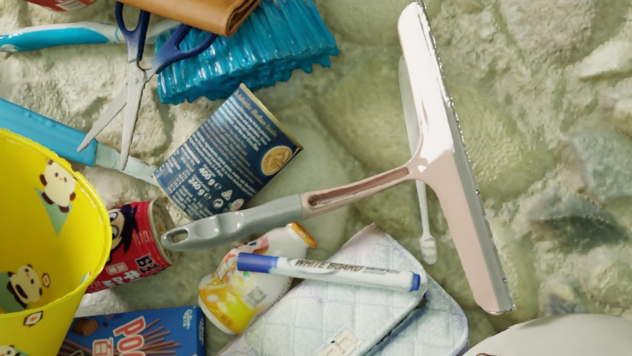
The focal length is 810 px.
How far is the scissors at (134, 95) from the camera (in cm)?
67.4
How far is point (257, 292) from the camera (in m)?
0.656
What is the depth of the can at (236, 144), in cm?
68.2
